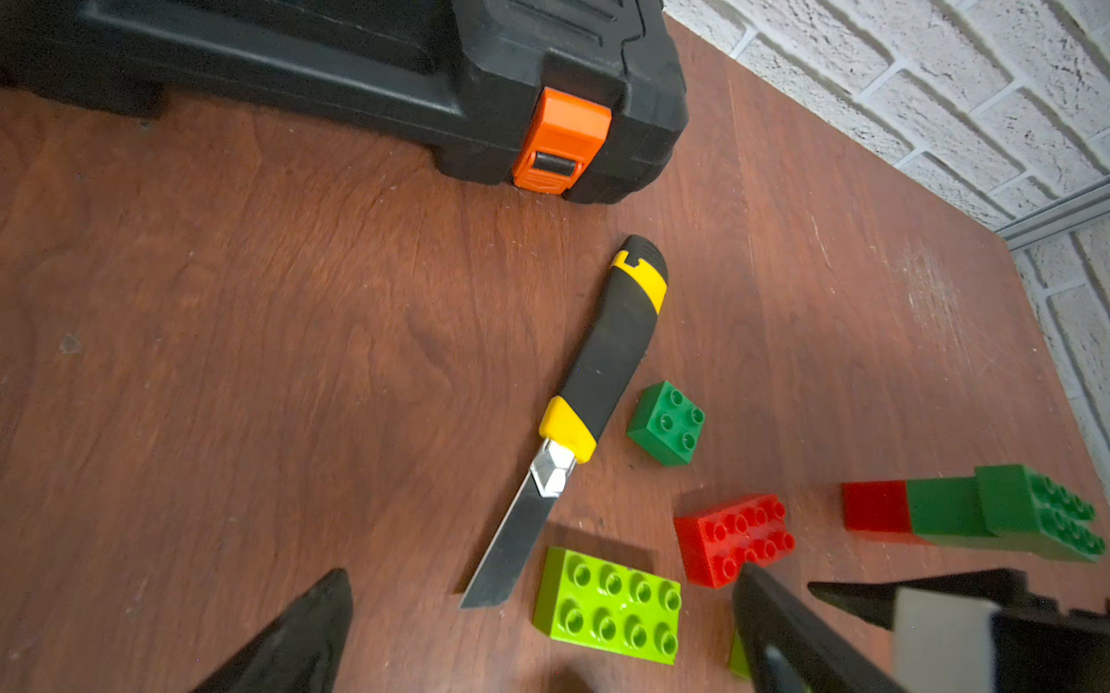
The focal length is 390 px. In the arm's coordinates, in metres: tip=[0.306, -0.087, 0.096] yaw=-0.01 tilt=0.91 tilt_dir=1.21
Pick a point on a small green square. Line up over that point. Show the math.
Small green square: pixel (665, 427)
Where the gripper would land: (466, 549)
Error right in the picture: about 0.098 m
Error up in the picture: about 0.054 m
Picture right, in the arm's axes = (cos(yaw), sin(yaw)) = (cos(-0.01), sin(-0.01)) = (1.000, -0.010)
Picture up, in the arm's axes = (-sin(yaw), cos(yaw)) = (0.010, 1.000)
Move = error right * picture right + error up * picture up = 0.098 * (1.000, -0.010) + 0.054 * (0.010, 1.000) = (0.099, 0.053) m
Goal = tip + move = (0.306, -0.087) + (0.099, 0.053) = (0.405, -0.034) m
Length of the move = sqrt(0.099^2 + 0.053^2) = 0.112 m
Lined up already (within 0.02 m)? 0.112 >= 0.02, so no
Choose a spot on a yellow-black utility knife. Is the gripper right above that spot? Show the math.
Yellow-black utility knife: pixel (614, 347)
Where the gripper would land: (466, 549)
Error right in the picture: about 0.070 m
Error up in the picture: about 0.093 m
Picture right, in the arm's axes = (cos(yaw), sin(yaw)) = (cos(-0.01), sin(-0.01)) = (1.000, -0.010)
Picture up, in the arm's axes = (-sin(yaw), cos(yaw)) = (0.010, 1.000)
Move = error right * picture right + error up * picture up = 0.070 * (1.000, -0.010) + 0.093 * (0.010, 1.000) = (0.071, 0.092) m
Goal = tip + move = (0.306, -0.087) + (0.071, 0.092) = (0.377, 0.005) m
Length of the move = sqrt(0.071^2 + 0.092^2) = 0.116 m
Lined up (within 0.02 m)? 0.116 >= 0.02, so no
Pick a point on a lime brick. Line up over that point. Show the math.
Lime brick: pixel (607, 607)
Where the gripper would land: (466, 549)
Error right in the picture: about 0.057 m
Error up in the picture: about -0.021 m
Picture right, in the arm's axes = (cos(yaw), sin(yaw)) = (cos(-0.01), sin(-0.01)) = (1.000, -0.010)
Picture up, in the arm's axes = (-sin(yaw), cos(yaw)) = (0.010, 1.000)
Move = error right * picture right + error up * picture up = 0.057 * (1.000, -0.010) + (-0.021) * (0.010, 1.000) = (0.057, -0.022) m
Goal = tip + move = (0.306, -0.087) + (0.057, -0.022) = (0.363, -0.109) m
Length of the move = sqrt(0.057^2 + (-0.022)^2) = 0.061 m
Lined up already (within 0.02 m)? 0.061 >= 0.02, so no
